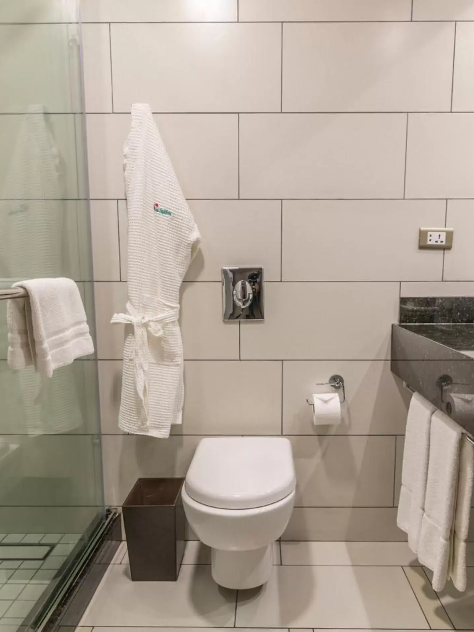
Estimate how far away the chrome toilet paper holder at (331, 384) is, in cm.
169.0
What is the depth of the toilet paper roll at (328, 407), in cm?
158.8
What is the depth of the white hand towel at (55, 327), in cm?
112.1
